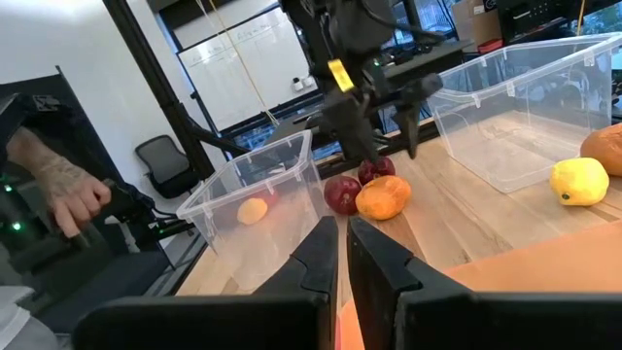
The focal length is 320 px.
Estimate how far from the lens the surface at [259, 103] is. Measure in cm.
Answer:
Roughly 341.8 centimetres.
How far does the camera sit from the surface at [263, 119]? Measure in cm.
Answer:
Estimated at 347.7 centimetres.
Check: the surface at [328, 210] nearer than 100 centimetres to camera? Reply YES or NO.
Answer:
YES.
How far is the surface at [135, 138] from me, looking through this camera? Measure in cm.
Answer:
Around 306.4 centimetres.
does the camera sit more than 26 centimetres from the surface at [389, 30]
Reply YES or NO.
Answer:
YES.
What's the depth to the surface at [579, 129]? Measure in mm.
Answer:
I'd estimate 396 millimetres.
